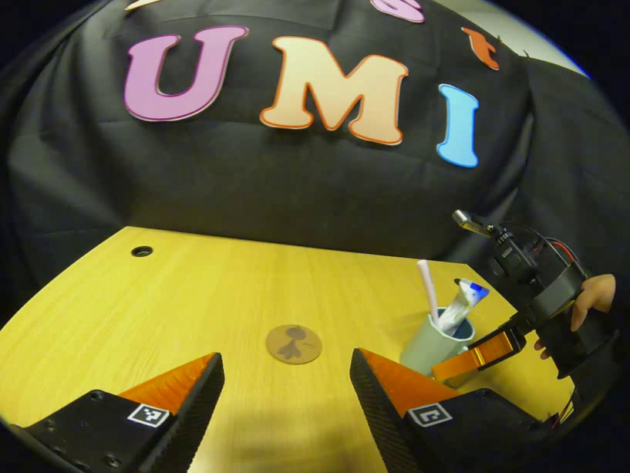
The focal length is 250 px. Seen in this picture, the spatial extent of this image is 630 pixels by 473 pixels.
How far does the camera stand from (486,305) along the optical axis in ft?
1.770

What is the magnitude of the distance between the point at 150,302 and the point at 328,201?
1.550 feet

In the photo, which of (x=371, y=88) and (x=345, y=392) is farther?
(x=371, y=88)

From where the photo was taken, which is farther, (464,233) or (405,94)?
(464,233)

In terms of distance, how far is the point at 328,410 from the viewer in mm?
228

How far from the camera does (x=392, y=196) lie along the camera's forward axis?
64.0cm

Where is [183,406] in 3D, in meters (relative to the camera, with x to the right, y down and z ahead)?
(-0.052, 0.078, 0.068)

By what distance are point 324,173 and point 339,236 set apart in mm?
202

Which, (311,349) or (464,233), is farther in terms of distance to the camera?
(464,233)

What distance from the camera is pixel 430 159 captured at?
1.975ft

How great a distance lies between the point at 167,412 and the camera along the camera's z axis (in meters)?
0.056

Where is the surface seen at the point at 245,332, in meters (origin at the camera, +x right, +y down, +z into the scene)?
(-0.101, 0.161, 0.333)

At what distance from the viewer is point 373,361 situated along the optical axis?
0.400 feet

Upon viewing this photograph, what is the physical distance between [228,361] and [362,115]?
61.5cm

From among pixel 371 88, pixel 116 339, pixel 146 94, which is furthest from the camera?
pixel 371 88

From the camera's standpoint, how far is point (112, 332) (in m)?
0.245

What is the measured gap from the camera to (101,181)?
0.442m

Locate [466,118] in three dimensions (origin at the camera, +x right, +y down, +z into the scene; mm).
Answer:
(453, -402, 551)

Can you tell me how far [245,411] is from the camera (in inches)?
8.04

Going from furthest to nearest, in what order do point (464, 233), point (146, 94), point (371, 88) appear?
point (464, 233) → point (371, 88) → point (146, 94)

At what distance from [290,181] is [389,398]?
0.550 metres

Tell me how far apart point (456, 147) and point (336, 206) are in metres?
0.413

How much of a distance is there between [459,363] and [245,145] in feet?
1.933
